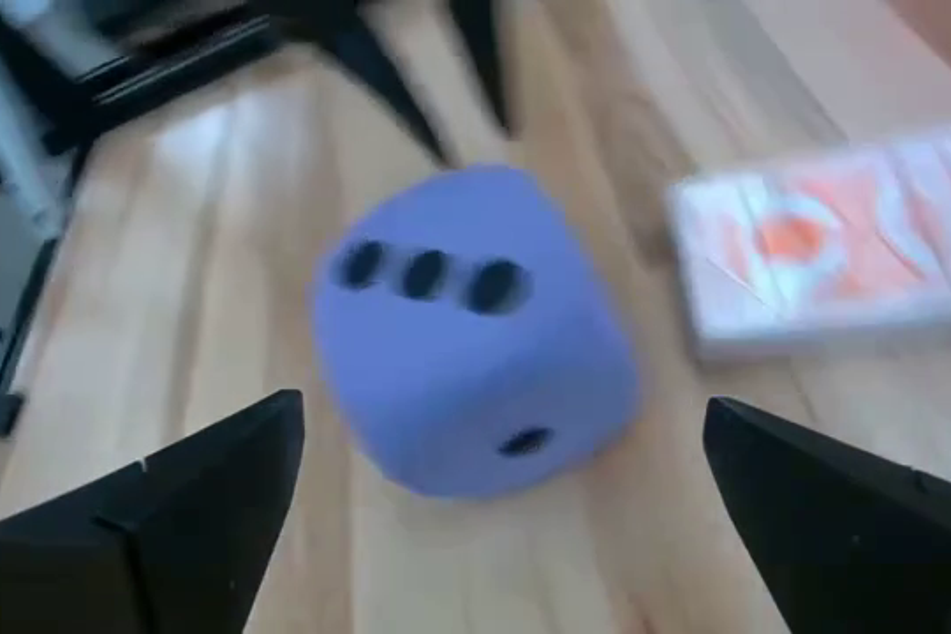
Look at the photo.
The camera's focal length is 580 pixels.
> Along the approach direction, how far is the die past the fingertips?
around 3.5cm
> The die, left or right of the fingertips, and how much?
0.6cm to the left
